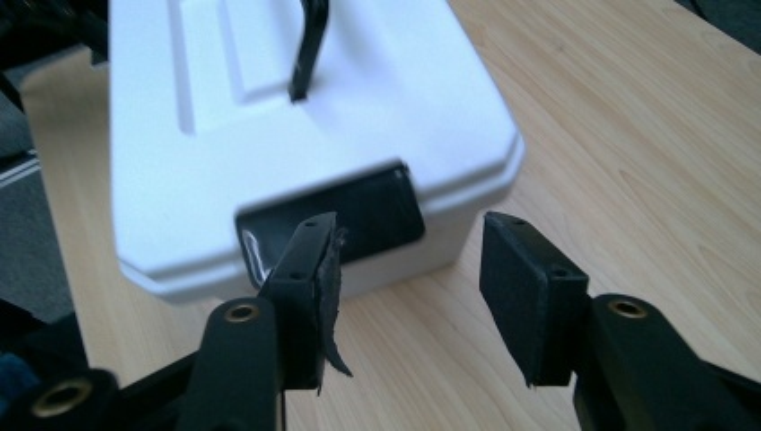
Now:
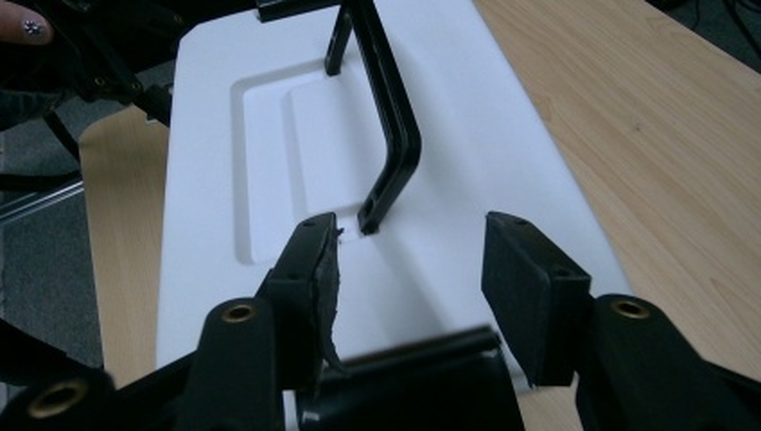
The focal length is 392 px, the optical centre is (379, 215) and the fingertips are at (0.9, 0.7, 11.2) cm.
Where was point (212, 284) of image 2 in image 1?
[162, 154]
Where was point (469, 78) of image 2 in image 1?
out of view
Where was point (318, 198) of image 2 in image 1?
[252, 79]
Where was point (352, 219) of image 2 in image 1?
[284, 96]
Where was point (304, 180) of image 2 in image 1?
[239, 65]
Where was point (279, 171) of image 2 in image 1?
[218, 65]
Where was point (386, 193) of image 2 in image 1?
[306, 53]
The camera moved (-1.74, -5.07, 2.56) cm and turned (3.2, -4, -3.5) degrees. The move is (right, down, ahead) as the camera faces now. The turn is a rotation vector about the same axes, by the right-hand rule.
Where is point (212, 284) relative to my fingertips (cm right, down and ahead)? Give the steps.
Match in image 1: (162, 154)
Lens distortion: small
With the camera's turn undone = (162, 154) rotated by (-3.2, 4, 3.5) degrees = (201, 166)
Shift in y = 166 - 284 = -118 px
Pixels from centre = 166 - 215 = -49 px
Depth = (focal length · move down - pixels from centre · move ahead) / shift = (392 · (-5.07) - (-49) · 2.56) / (-118) = (-1987.44 - (-125.44)) / (-118) = -1862 / (-118) = 15.8 cm
Right of the camera = (x - centre x) · depth / focal length = (212 - 379) · 15.8 / 392 = -6.7 cm
Down from the camera = (y - centre y) · depth / focal length = (284 - 215) · 15.8 / 392 = 2.8 cm
Offset = (right, down, depth) - fingertips = (-6.7, 2.8, 15.8) - (0.9, 0.7, 11.2) = (-7.6, 2.1, 4.6) cm
If I closed now, would that point be between the fingertips? no
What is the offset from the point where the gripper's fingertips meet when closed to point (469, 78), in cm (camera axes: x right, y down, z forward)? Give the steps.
Match in image 1: out of view, so can't triangulate
Depth by eye ≈ 19.2 cm
Right of the camera = (x - centre x) · depth / focal length = (469 - 379) · 19.2 / 392 = 4.4 cm
Down from the camera = (y - centre y) · depth / focal length = (78 - 215) · 19.2 / 392 = -6.7 cm
Offset = (right, down, depth) - fingertips = (4.4, -6.7, 19.2) - (0.9, 0.7, 11.2) = (3.5, -7.4, 8.0) cm
If I closed now, would that point be between the fingertips? no
